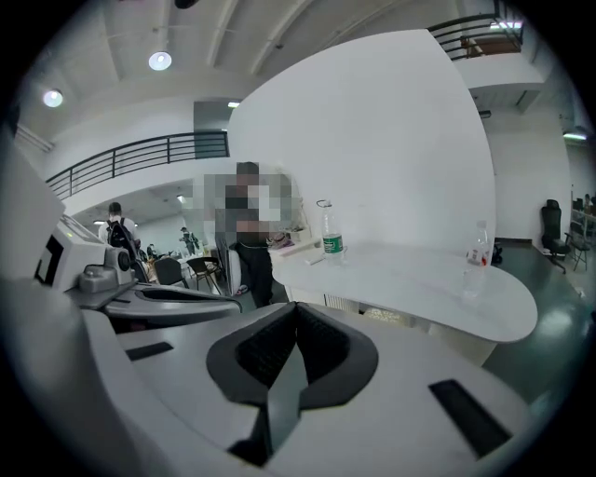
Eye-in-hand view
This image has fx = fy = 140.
Which of the point at <367, 294> and the point at <287, 175> is at the front, depth-wise?
Answer:
point at <367, 294>
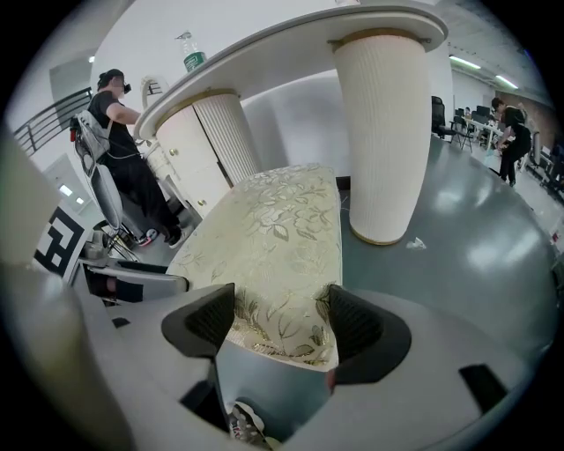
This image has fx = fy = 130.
Which of the point at <265, 106> and the point at <273, 151> is at the front, depth-wise?
Answer:
point at <265, 106>
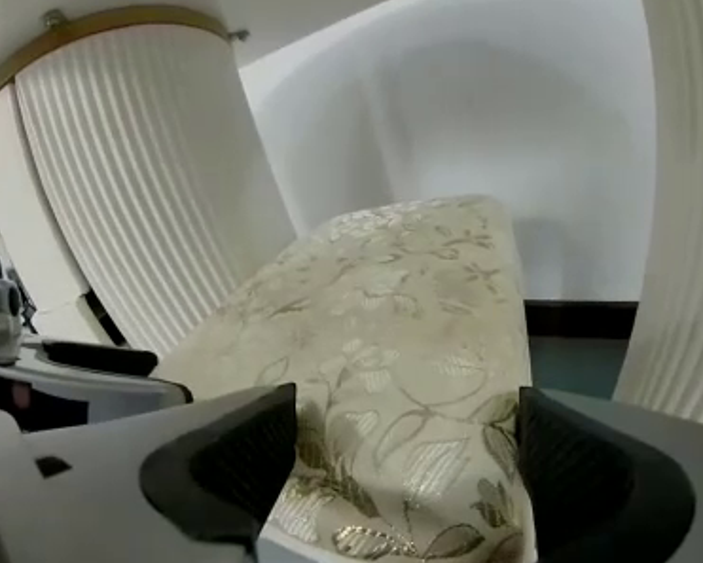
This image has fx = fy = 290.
Which of the point at <584, 370> and the point at <177, 239> is at the front, depth-wise?
Answer:
point at <177, 239>
